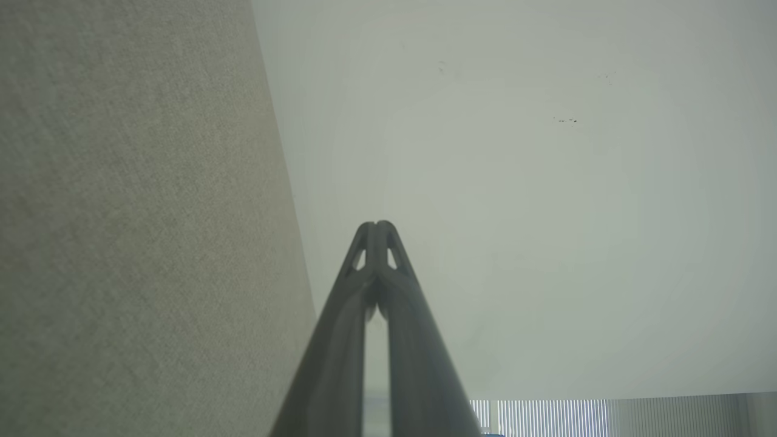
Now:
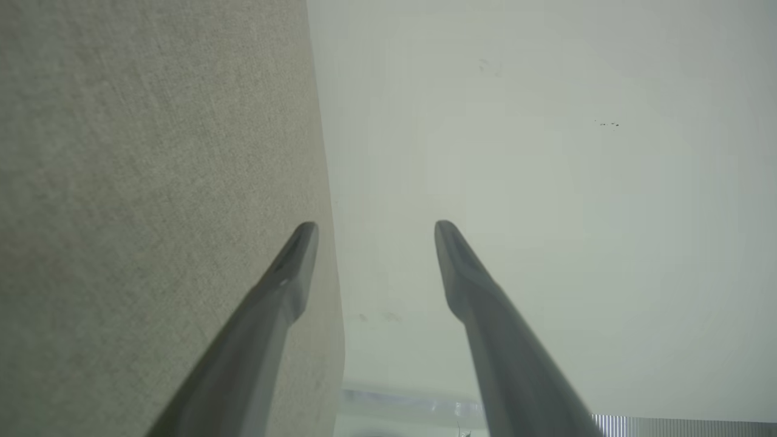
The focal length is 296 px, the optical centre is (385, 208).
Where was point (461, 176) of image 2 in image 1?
[430, 179]
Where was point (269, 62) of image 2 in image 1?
[200, 77]
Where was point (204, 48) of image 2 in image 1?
[111, 69]
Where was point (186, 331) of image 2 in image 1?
[110, 373]
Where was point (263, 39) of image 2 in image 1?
[190, 53]
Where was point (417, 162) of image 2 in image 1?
[385, 167]
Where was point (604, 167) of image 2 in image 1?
[568, 164]
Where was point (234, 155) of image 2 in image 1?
[159, 179]
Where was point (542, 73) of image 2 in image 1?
[503, 74]
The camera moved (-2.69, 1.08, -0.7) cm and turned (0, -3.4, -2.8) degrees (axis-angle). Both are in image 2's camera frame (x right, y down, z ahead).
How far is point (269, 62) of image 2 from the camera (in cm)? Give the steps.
Match in image 1: (200, 77)
Lens distortion: small
Without the rotation = (200, 77) rotated by (0, 3.4, 2.8) degrees = (230, 73)
Shift in x = 230 − 269 = -39 px
Pixels from centre = 230 − 385 = -155 px
Depth = (focal length × move right − pixels from centre × move ahead) ÷ shift = (296 × (-2.69) − (-155) × (-0.7)) ÷ (-39) = (-796.24 − 108.5) ÷ (-39) = -904.74 ÷ (-39) = 23.2 cm
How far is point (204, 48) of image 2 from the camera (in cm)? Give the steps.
Match in image 1: (111, 69)
Lens distortion: too large to triangulate
Estimated depth ≈ 15.5 cm
